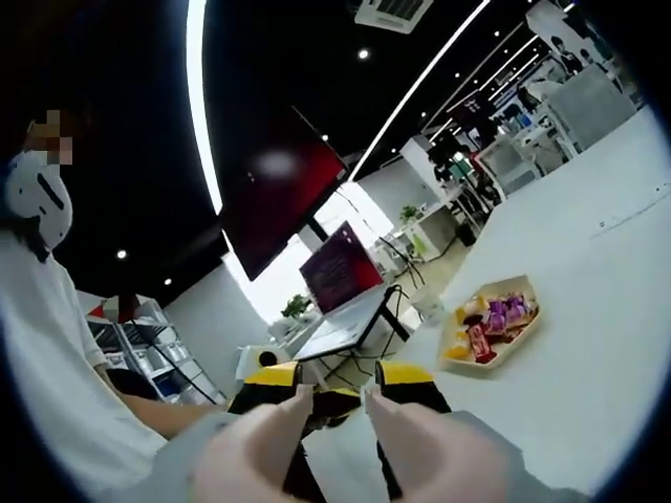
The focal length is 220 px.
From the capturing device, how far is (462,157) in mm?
3159

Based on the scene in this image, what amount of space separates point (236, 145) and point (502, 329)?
10.091 ft

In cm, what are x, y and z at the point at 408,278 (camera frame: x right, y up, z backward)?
(128.6, -34.8, -397.7)

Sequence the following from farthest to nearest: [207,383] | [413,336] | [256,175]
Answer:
[207,383], [256,175], [413,336]

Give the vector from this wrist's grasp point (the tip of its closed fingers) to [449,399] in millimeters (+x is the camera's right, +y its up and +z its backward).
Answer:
(150, -151, -121)

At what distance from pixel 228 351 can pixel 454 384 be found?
14.318ft

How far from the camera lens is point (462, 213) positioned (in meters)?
4.00

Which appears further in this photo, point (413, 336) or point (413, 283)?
point (413, 283)

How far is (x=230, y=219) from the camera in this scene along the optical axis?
33.81 inches

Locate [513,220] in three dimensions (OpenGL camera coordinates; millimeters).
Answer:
(611, 137, -594)

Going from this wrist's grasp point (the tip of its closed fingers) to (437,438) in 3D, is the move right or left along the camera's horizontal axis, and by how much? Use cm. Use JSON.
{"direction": "right", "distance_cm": 1.6}

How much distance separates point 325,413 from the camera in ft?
0.54

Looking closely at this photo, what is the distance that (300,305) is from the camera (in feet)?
8.49

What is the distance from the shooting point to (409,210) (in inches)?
162.34

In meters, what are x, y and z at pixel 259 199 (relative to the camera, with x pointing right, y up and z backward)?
(-0.278, 0.210, -0.722)

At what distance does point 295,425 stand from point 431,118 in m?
6.66

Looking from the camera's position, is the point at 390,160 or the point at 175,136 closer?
the point at 175,136

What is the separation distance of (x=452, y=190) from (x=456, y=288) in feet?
12.81

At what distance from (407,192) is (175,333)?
242.03 inches

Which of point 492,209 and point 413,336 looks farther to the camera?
point 492,209

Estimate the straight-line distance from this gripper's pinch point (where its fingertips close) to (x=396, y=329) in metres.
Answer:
0.75

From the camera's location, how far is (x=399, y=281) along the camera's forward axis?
4199 millimetres

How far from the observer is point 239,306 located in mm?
3992

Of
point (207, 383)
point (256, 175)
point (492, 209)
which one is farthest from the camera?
point (492, 209)

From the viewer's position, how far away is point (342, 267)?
76.3 cm

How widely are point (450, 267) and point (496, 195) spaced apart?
1.89 metres

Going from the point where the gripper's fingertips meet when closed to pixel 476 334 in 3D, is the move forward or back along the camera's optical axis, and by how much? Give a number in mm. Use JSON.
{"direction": "forward", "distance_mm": 166}
